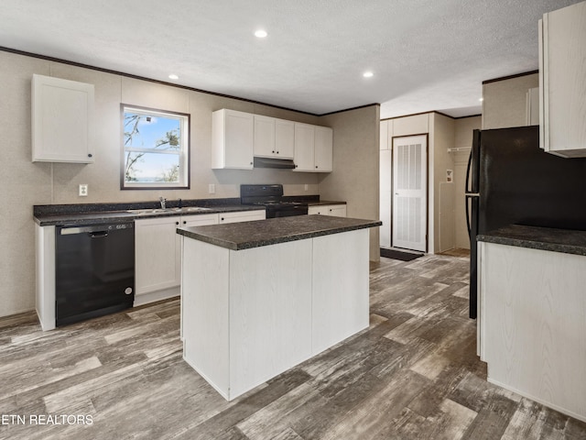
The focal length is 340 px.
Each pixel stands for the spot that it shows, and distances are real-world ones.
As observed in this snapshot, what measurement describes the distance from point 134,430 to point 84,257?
72.5 inches

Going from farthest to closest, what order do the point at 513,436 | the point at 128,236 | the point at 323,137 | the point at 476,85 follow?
1. the point at 323,137
2. the point at 476,85
3. the point at 128,236
4. the point at 513,436

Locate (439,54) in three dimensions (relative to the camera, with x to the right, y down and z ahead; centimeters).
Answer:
(144, -162, 331)

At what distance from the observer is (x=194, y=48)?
312cm

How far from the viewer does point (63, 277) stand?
2.91 meters

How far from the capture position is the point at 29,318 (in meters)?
3.14

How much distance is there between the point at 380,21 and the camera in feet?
8.67

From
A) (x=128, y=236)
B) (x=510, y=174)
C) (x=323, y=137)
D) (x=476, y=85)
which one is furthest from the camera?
(x=323, y=137)

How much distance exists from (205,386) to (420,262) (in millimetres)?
4242

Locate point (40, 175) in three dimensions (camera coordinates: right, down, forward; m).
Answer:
(-2.45, -0.43, 3.29)

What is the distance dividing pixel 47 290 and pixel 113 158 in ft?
5.09

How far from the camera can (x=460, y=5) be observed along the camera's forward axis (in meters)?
2.42

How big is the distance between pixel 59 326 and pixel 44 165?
1554 millimetres

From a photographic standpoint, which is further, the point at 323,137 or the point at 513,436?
the point at 323,137

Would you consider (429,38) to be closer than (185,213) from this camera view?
Yes

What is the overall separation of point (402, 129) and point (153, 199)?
469 cm

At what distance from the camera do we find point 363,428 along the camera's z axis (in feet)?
5.55

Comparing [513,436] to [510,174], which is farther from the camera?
[510,174]

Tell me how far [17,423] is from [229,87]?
12.6 ft

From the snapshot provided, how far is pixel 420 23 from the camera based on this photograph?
267 cm

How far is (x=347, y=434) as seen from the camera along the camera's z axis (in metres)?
1.64

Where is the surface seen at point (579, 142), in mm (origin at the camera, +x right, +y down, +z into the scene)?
(1418, -383, 1676)

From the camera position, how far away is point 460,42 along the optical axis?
3.03 m
